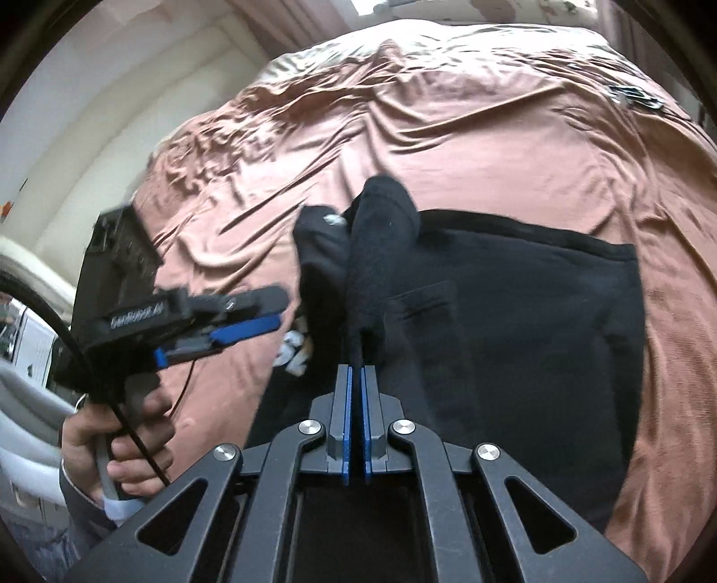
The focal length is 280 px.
Quick one: pixel 497,321 or the brown bedspread at 448,135, which is farther out from the camera? the brown bedspread at 448,135
Depth-wise, how much farther is the black garment at 516,314 than pixel 547,472 in inches? 2.3 inches
Is the separation between pixel 513,287 and the camera under 3 inches? no
I'd like the distance from the camera to pixel 430,216. Use inches. 9.5 inches
distance from camera to pixel 464,261 in inches? 8.0 inches
Compare pixel 158,236 with pixel 525,263: which one is closer to the camera? pixel 525,263
